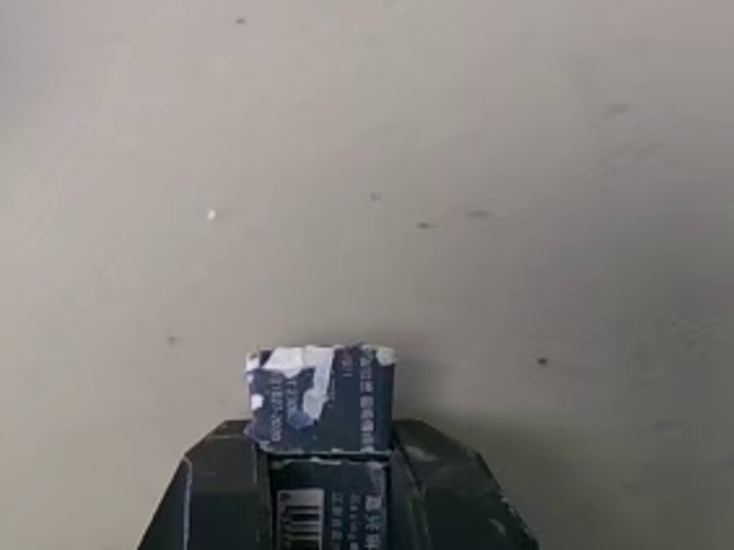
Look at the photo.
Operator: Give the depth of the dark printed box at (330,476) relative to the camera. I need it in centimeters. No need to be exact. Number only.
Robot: 11
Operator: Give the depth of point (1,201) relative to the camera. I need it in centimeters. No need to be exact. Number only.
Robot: 13
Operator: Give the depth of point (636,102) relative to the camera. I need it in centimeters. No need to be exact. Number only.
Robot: 13
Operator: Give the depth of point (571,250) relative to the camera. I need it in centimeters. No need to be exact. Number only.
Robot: 13
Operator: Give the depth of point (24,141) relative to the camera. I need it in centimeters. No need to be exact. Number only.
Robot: 13
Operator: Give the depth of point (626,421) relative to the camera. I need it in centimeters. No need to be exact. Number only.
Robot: 12
